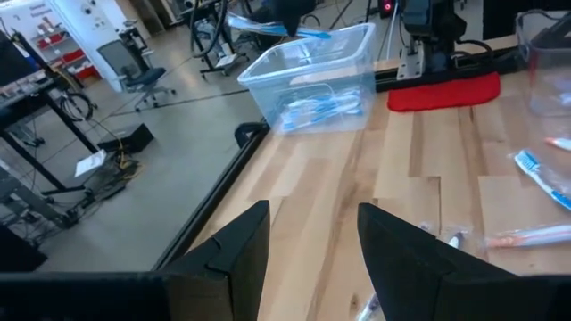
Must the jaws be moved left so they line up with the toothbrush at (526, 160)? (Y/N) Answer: N
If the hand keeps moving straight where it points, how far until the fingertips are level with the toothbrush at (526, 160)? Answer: It's 9.6 inches.
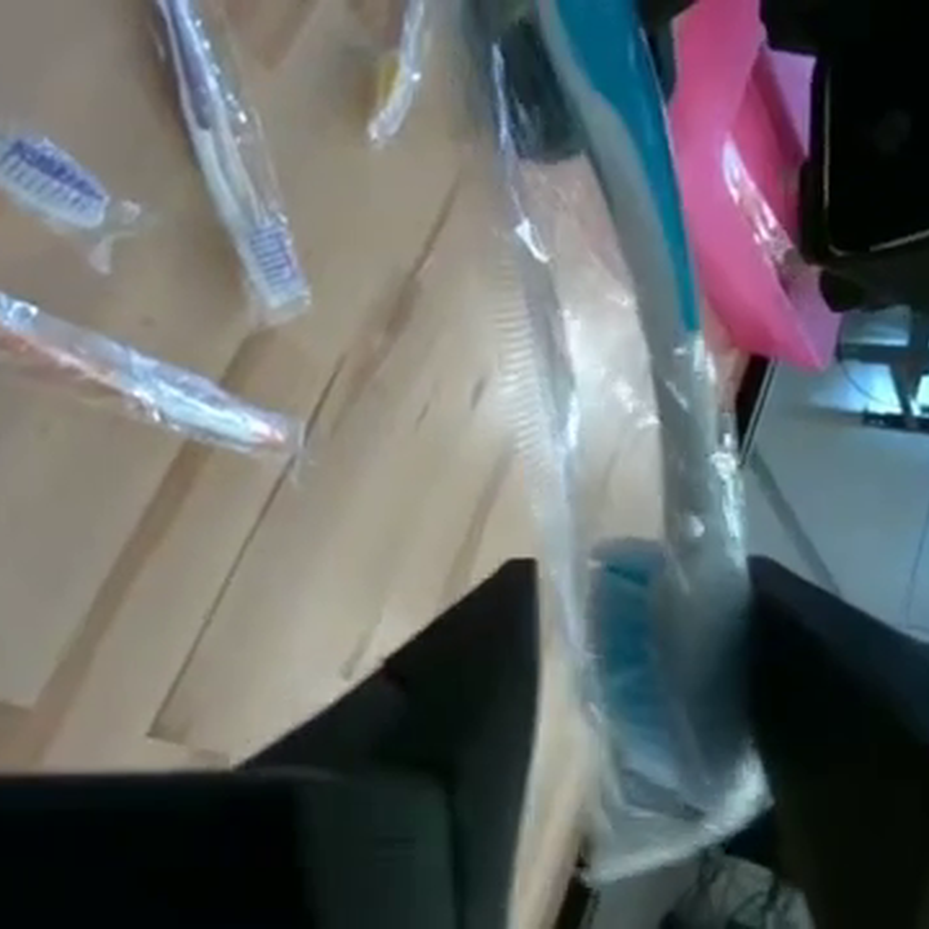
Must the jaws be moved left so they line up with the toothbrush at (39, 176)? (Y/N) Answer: Y
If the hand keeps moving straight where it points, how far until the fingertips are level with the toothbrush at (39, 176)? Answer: It's 5.7 inches.
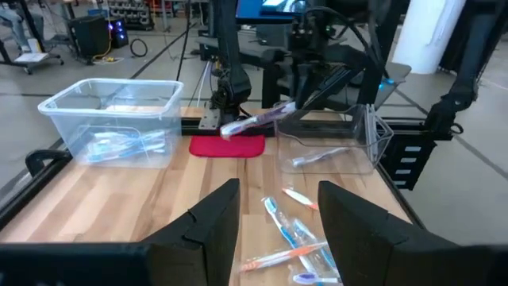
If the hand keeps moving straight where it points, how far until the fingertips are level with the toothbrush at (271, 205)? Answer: It's 12.8 inches.
